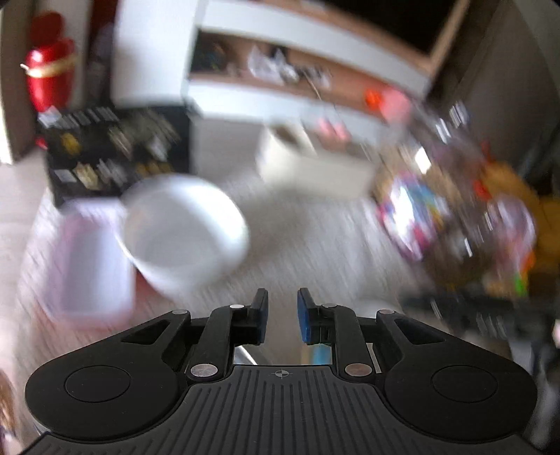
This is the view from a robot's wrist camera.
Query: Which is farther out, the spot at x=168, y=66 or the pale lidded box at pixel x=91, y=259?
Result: The spot at x=168, y=66
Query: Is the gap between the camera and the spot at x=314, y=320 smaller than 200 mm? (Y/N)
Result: Y
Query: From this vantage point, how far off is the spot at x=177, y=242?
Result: 349 mm
